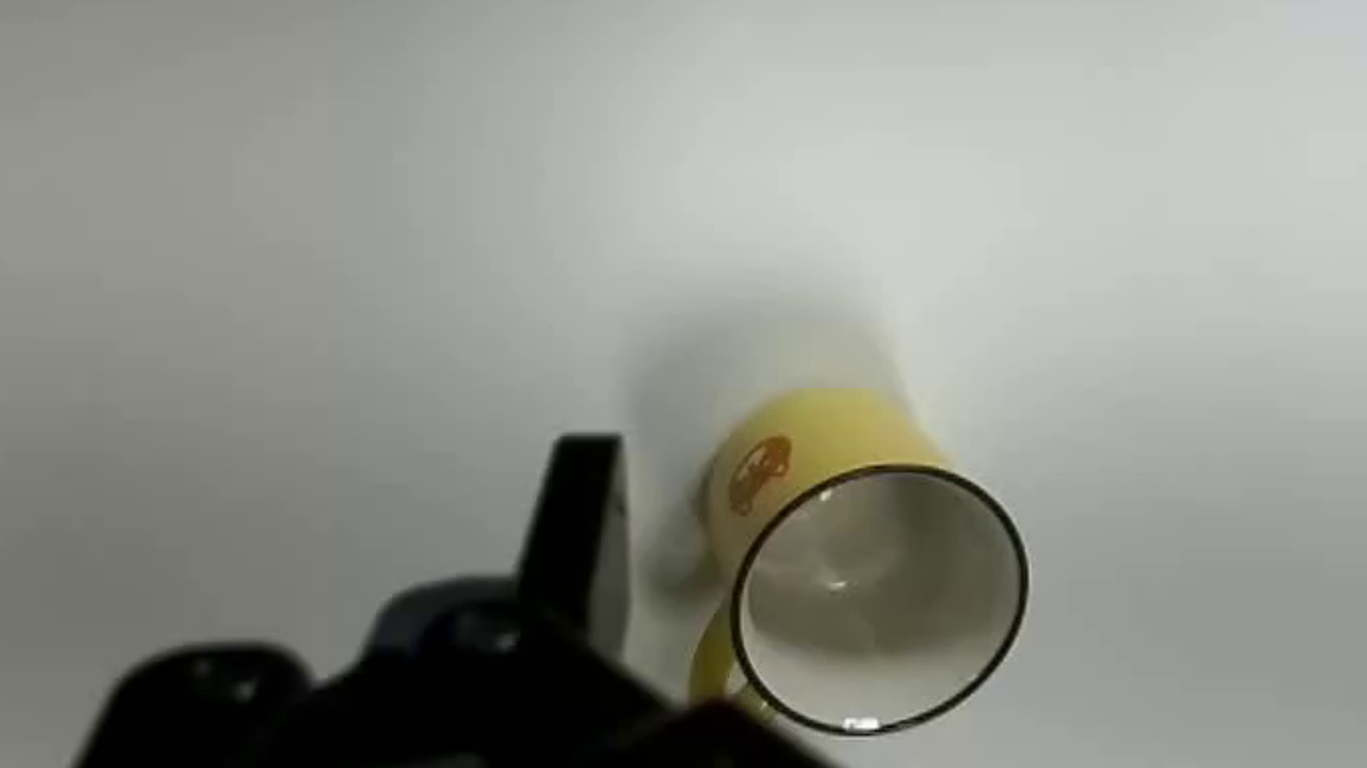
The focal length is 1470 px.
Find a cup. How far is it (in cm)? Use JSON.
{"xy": [867, 545], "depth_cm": 54.6}
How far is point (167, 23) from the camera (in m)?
0.452
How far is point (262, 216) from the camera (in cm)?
47.5
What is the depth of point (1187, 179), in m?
0.532
